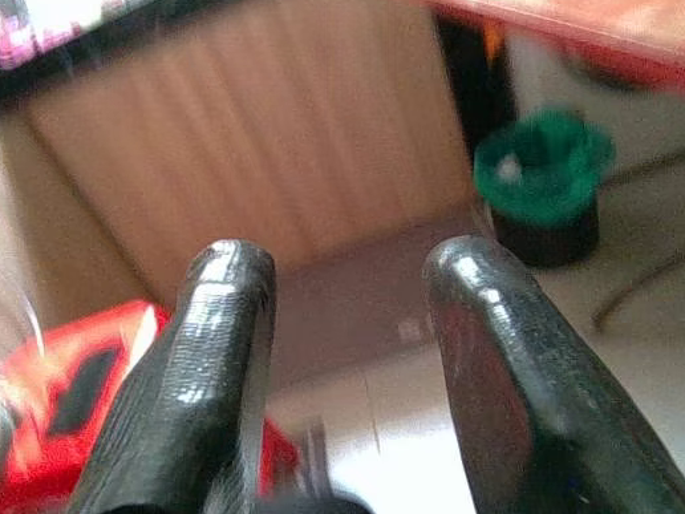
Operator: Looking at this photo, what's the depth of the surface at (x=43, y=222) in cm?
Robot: 95.0
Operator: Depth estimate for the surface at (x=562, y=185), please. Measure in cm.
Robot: 93.2
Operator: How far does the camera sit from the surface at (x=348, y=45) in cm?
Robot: 99.2
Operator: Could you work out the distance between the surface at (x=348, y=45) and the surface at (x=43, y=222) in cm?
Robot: 64.4
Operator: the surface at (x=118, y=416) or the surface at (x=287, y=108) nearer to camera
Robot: surface at (x=118, y=416)
